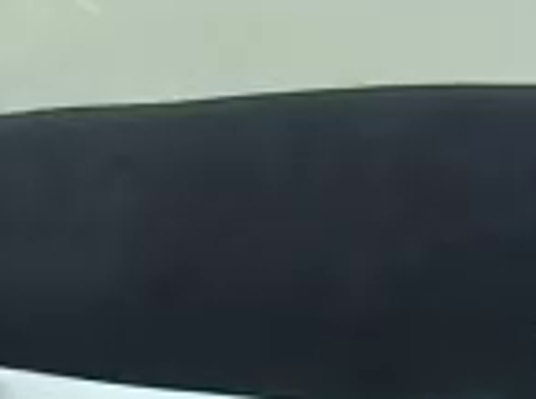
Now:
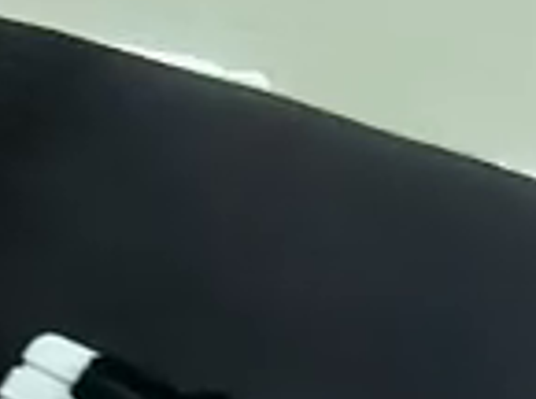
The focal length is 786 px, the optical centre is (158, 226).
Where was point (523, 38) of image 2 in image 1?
[466, 5]
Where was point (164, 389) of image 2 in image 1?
out of view
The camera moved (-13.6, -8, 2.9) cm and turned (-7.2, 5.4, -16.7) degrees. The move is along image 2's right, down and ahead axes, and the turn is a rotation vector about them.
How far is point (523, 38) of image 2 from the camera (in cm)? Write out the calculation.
Same point in image 1: (466, 5)
Lens distortion: too large to triangulate
Depth by eye ≈ 161.1 cm
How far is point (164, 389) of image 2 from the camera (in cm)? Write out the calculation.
Same point in image 1: out of view, so can't triangulate
Depth by eye ≈ 29.6 cm
